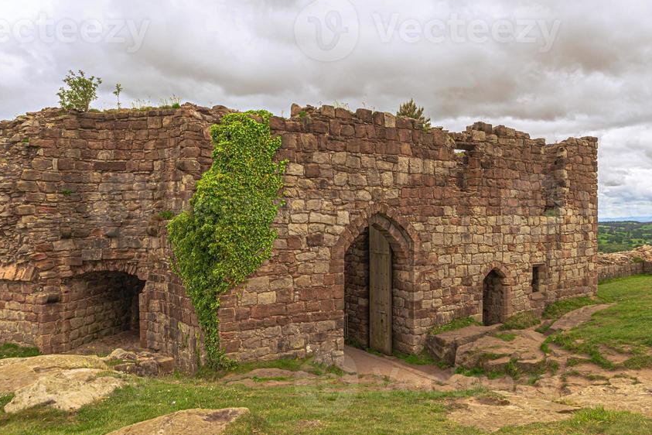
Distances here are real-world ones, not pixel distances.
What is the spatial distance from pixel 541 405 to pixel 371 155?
8229 mm

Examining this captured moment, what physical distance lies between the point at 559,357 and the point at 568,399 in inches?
167

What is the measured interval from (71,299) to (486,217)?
13172 millimetres

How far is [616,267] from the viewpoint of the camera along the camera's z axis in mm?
21732

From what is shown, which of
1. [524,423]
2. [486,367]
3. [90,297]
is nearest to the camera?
[524,423]

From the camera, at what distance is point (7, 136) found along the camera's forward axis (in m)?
14.1

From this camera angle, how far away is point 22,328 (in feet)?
46.3

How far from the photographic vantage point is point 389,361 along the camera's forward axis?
14.3 meters

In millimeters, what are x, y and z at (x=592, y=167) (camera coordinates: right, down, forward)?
(11093, -2057, 18056)

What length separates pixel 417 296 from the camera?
14.4m

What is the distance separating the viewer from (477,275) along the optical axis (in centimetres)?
1546

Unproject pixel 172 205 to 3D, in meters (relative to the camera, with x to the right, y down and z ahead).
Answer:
(-3.83, -0.28, 12.50)

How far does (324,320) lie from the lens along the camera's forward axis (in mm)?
12527

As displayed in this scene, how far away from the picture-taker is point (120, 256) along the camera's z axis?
1431 cm

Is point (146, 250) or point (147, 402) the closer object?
point (147, 402)

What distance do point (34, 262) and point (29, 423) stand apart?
27.7ft

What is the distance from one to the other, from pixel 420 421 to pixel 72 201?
11.8m

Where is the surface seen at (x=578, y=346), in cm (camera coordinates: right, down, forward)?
(684, 347, 1166)

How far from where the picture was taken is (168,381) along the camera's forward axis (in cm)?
942

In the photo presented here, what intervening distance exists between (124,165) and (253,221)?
488cm

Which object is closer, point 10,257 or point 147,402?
point 147,402

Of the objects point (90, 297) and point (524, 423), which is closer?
point (524, 423)

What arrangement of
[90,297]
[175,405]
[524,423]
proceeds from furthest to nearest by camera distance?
[90,297]
[175,405]
[524,423]
